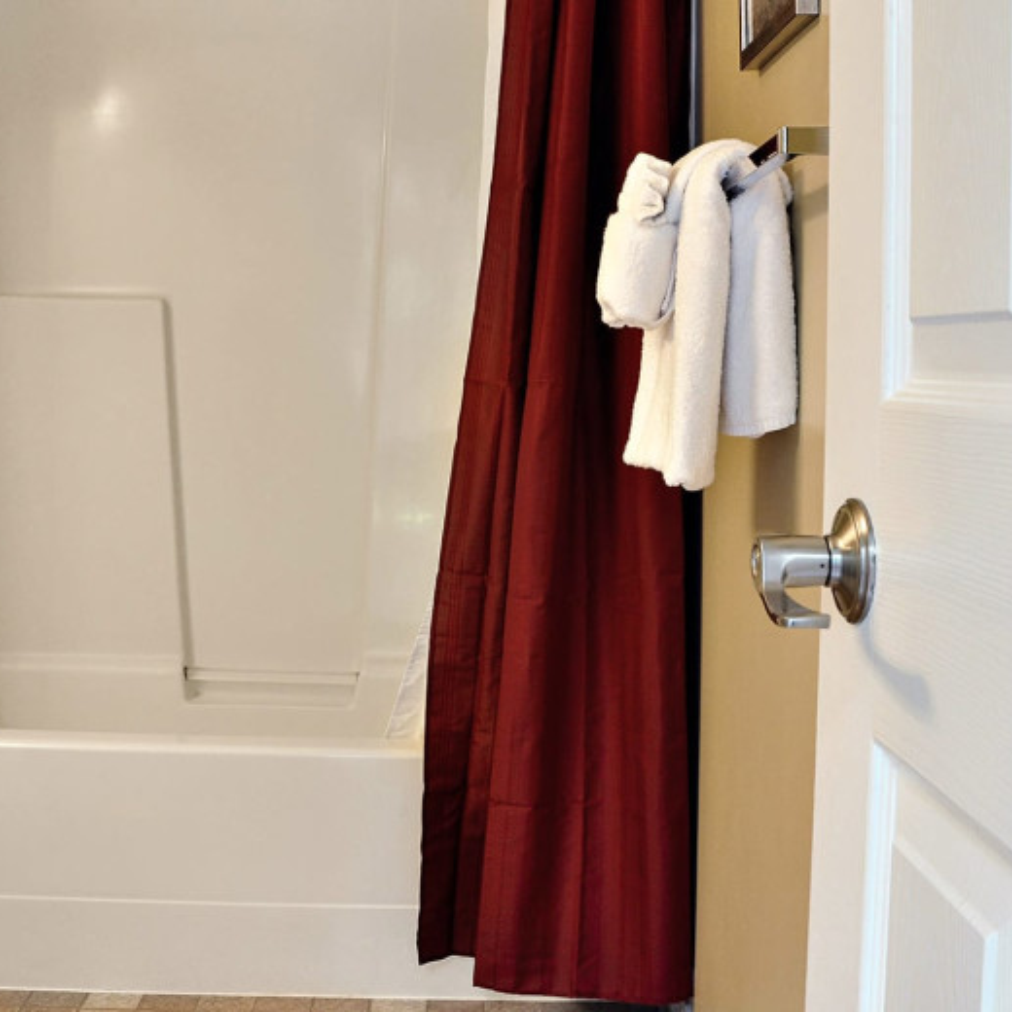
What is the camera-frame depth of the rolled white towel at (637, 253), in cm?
176.2
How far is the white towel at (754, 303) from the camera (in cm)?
171.8
